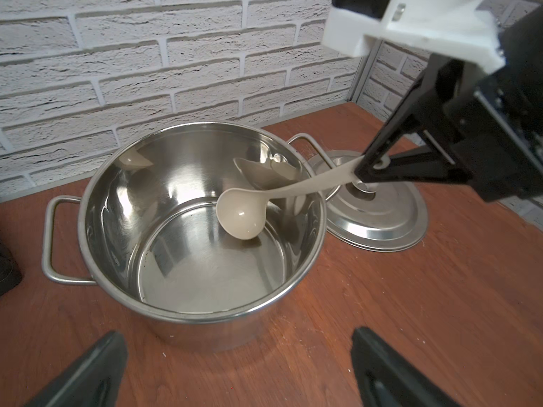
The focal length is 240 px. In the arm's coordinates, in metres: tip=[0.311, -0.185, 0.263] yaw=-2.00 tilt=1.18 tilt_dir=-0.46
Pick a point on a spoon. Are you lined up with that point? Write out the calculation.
Spoon: at (241, 204)
Spot straight below the gripper: (225, 391)
Offset right in the image: about 0.014 m
Offset up in the image: about 0.209 m
Image right, in the arm's axes = (cos(yaw), sin(yaw)) = (cos(-2.00), sin(-2.00)) = (-0.416, -0.909)
Image up, in the arm's axes = (-sin(yaw), cos(yaw)) = (0.909, -0.416)
Move = offset right * image right + offset up * image up = 0.014 * (-0.416, -0.909) + 0.209 * (0.909, -0.416) = (0.184, -0.100) m
Target = tip + move = (0.311, -0.185) + (0.184, -0.100) = (0.495, -0.285) m
Length of the move = sqrt(0.184^2 + (-0.100)^2) = 0.209 m
Lined up (within 0.02 m)? 0.209 >= 0.02, so no
